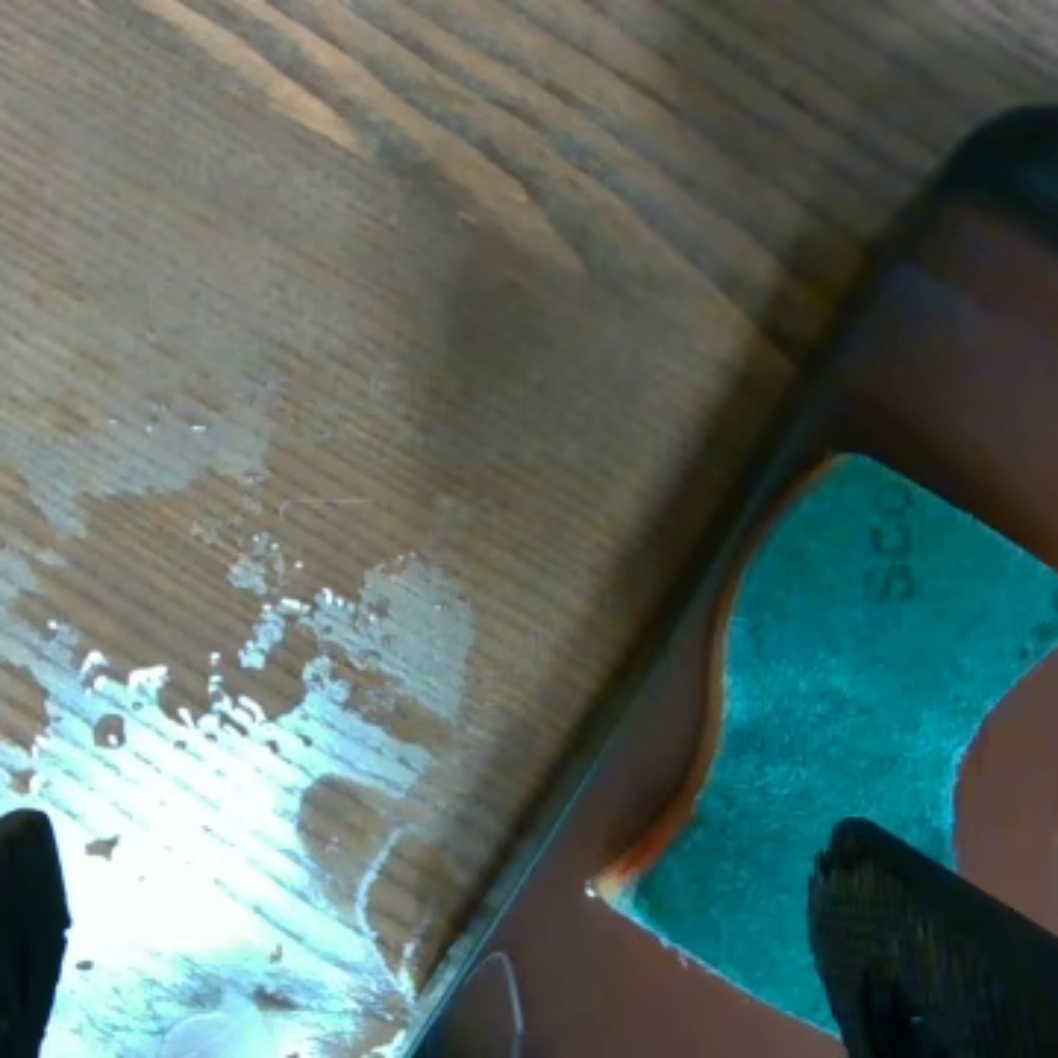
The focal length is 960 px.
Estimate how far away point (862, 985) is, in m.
0.092
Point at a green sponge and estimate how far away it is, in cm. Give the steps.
Position in the image: (897, 615)
Endpoints: (693, 954), (973, 519)
Size in pixels = √((973 - 693)² + (954 - 519)²) = 517 px
True size ≈ 11.3 cm
Distance from the camera = focal length · true size / size in pixels = 960 · 11.3 / 517 = 21.0 cm
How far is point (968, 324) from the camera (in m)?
0.236
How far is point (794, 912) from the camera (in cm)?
20.9
